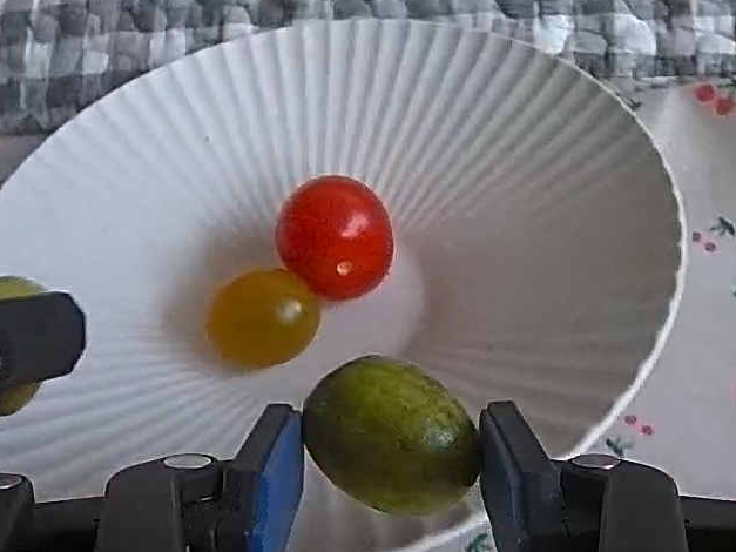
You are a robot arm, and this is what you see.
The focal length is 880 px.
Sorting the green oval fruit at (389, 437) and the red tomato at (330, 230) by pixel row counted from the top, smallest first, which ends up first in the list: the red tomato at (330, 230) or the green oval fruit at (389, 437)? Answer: The red tomato
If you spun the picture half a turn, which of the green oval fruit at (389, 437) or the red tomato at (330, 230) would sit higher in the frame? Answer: The green oval fruit
